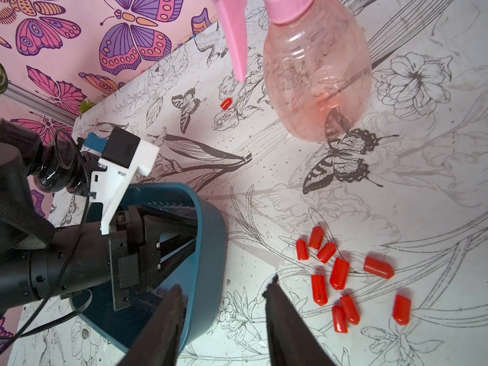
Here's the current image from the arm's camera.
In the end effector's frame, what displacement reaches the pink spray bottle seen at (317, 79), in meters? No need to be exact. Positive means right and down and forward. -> (+0.07, -0.08, +0.10)
